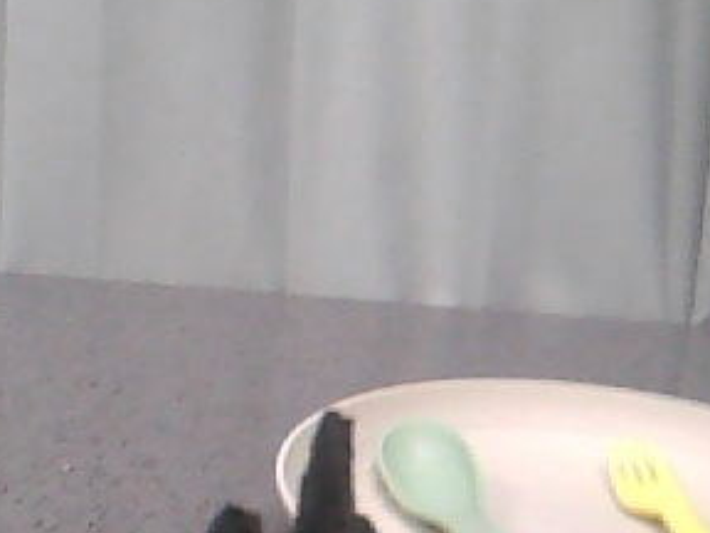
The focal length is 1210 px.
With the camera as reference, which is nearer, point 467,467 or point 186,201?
point 467,467

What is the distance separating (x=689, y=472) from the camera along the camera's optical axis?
1.572 ft

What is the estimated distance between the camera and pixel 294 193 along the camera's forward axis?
75.9cm

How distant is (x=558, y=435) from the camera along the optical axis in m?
0.500

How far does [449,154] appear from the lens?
75.4cm

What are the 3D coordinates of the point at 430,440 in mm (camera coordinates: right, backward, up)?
(28, -454, -66)

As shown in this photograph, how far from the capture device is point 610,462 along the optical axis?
0.484 m

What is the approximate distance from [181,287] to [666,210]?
0.308m

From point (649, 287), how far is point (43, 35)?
1.334ft

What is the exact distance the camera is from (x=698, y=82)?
0.744 metres

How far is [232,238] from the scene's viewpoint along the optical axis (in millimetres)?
765

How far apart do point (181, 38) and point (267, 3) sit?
0.056 m

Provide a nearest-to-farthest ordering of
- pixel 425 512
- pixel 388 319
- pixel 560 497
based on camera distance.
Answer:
1. pixel 425 512
2. pixel 560 497
3. pixel 388 319

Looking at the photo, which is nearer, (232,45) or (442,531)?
(442,531)

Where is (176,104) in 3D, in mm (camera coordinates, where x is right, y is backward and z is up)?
(-110, -747, 99)

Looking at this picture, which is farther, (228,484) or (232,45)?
(232,45)

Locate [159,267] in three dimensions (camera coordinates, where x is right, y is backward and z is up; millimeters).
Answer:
(-126, -769, -1)

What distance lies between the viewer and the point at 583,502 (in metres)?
0.461

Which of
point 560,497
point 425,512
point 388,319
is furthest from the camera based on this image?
point 388,319

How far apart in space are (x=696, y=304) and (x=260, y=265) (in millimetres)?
276

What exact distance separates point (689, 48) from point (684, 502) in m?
0.371

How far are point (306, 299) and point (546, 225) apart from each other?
15.7cm

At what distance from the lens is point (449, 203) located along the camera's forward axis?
0.761 m
